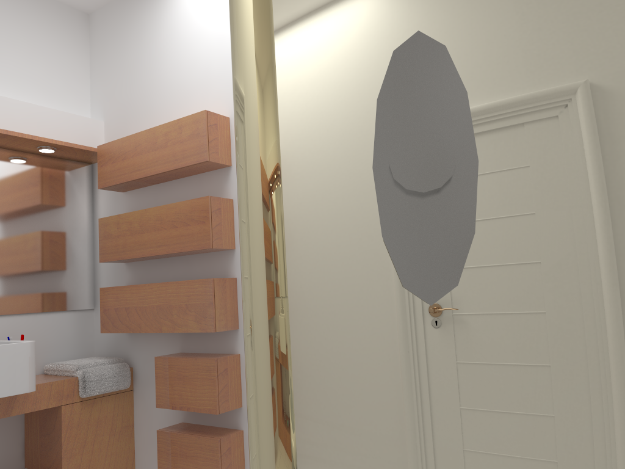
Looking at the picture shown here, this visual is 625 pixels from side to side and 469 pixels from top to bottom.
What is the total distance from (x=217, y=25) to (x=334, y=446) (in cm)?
284

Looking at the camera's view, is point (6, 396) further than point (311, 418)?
Yes

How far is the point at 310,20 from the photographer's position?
232mm

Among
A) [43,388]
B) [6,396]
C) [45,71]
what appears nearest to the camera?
[6,396]

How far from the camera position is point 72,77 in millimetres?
3299

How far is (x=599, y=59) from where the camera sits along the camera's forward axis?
21 cm

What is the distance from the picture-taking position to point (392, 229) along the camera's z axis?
8.4 inches

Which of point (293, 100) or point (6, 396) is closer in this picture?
point (293, 100)

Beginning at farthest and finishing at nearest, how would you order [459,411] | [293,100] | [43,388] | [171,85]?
[171,85]
[43,388]
[293,100]
[459,411]

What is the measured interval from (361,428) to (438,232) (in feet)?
0.27

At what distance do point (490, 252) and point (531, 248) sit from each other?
0.05 feet

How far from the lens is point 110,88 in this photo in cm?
327

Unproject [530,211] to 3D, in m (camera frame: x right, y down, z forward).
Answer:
(0.08, -0.01, 0.21)

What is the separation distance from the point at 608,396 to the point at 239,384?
2469 mm

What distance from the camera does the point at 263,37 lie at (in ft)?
0.73

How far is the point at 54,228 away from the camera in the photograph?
3.09 metres

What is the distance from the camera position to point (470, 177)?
8.2 inches

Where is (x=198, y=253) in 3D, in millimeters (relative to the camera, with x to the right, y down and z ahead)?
(-578, 98, 2749)

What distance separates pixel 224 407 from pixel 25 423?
3.93 feet

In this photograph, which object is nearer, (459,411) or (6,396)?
(459,411)

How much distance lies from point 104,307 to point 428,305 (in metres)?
2.97

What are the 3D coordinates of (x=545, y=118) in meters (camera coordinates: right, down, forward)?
(0.09, -0.05, 0.21)

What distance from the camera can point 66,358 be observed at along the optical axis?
3.08 metres
